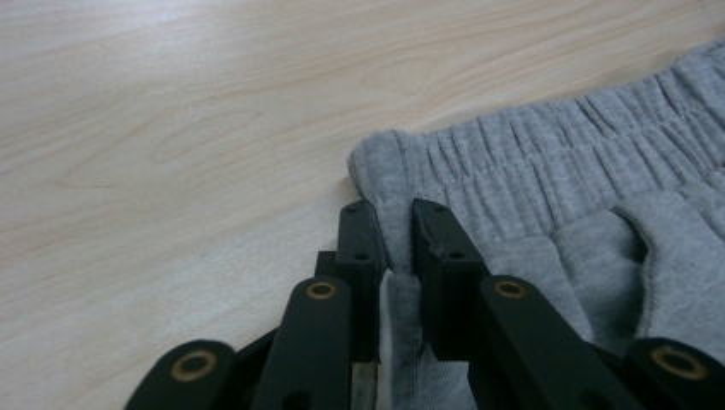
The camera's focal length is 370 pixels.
The elastic waistband @ [513, 161] lies at roughly 12.2 cm from the camera.
The image puts the surface at [139, 36] at a depth of 13.0 cm.
Seen from the camera, of the surface at [435, 269] and the surface at [223, 192] the further one is the surface at [223, 192].
